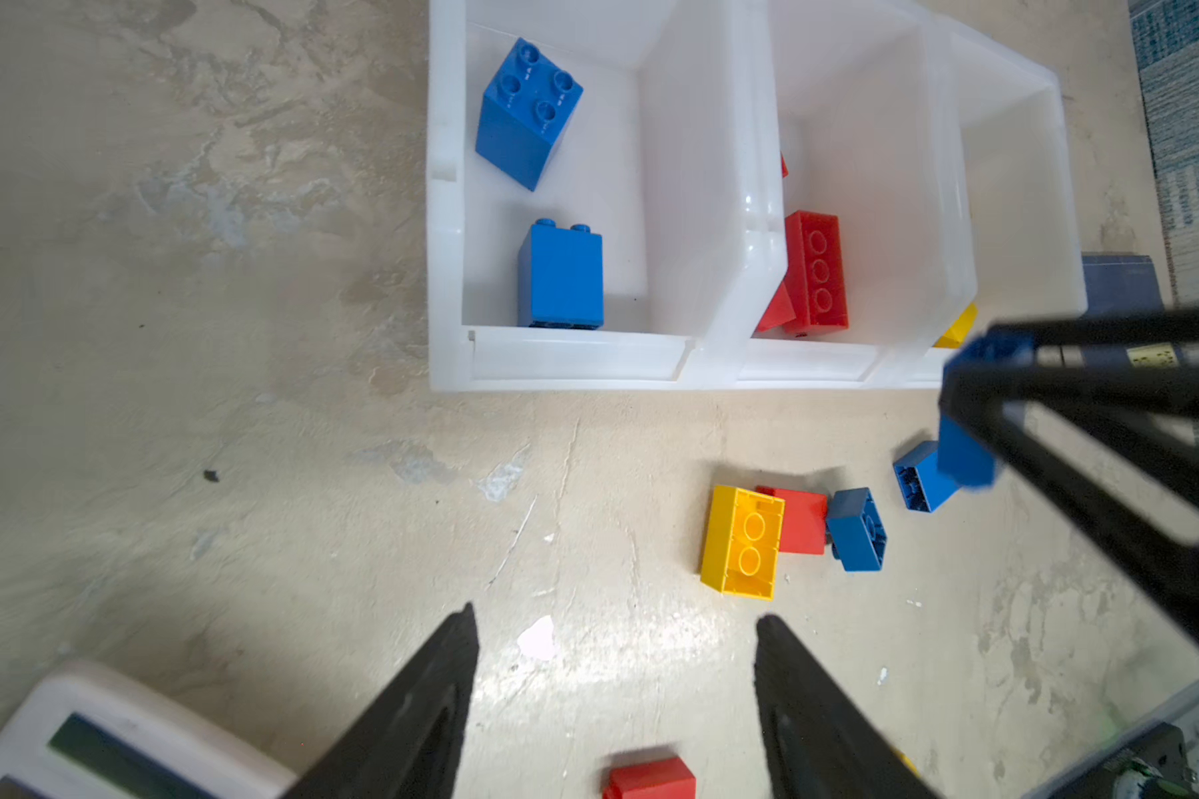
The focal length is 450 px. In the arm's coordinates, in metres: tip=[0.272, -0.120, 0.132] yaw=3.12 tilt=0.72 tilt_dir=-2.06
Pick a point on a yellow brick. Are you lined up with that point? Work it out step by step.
Yellow brick: pixel (743, 528)
Going straight down, the gripper lands at: (512, 549)
Gap right in the image: about 0.113 m
Gap up in the image: about 0.005 m
Image right, in the arm's axes = (cos(yaw), sin(yaw)) = (cos(3.12), sin(3.12)) = (-1.000, 0.022)
Image up, in the arm's axes = (-sin(yaw), cos(yaw)) = (-0.022, -1.000)
Move = gap right * image right + gap up * image up = 0.113 * (-1.000, 0.022) + 0.005 * (-0.022, -1.000) = (-0.113, -0.003) m
New position = tip + move = (0.272, -0.120) + (-0.113, -0.003) = (0.159, -0.123) m
Distance to move = sqrt((-0.113)^2 + (-0.003)^2) = 0.113 m
Lined up (within 0.02 m)? 0.113 >= 0.02, so no
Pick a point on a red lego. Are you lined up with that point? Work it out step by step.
Red lego: pixel (806, 506)
Going straight down, the gripper lands at: (512, 549)
Gap right in the image: about 0.162 m
Gap up in the image: about 0.013 m
Image right, in the arm's axes = (cos(yaw), sin(yaw)) = (cos(3.12), sin(3.12)) = (-1.000, 0.022)
Image up, in the arm's axes = (-sin(yaw), cos(yaw)) = (-0.022, -1.000)
Move = gap right * image right + gap up * image up = 0.162 * (-1.000, 0.022) + 0.013 * (-0.022, -1.000) = (-0.162, -0.009) m
New position = tip + move = (0.272, -0.120) + (-0.162, -0.009) = (0.110, -0.129) m
Distance to move = sqrt((-0.162)^2 + (-0.009)^2) = 0.162 m
Lined up (within 0.02 m)? 0.162 >= 0.02, so no
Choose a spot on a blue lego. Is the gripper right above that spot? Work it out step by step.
Blue lego: pixel (535, 92)
Going straight down, the gripper lands at: (512, 549)
Gap right in the image: about -0.005 m, after correcting for the viewing angle (in raw pixels, the point is right of the landing spot)
Gap up in the image: about 0.178 m
Image right, in the arm's axes = (cos(yaw), sin(yaw)) = (cos(3.12), sin(3.12)) = (-1.000, 0.022)
Image up, in the arm's axes = (-sin(yaw), cos(yaw)) = (-0.022, -1.000)
Move = gap right * image right + gap up * image up = -0.005 * (-1.000, 0.022) + 0.178 * (-0.022, -1.000) = (0.001, -0.178) m
New position = tip + move = (0.272, -0.120) + (0.001, -0.178) = (0.273, -0.298) m
Distance to move = sqrt(0.001^2 + (-0.178)^2) = 0.178 m
Lined up (within 0.02 m)? 0.178 >= 0.02, so no
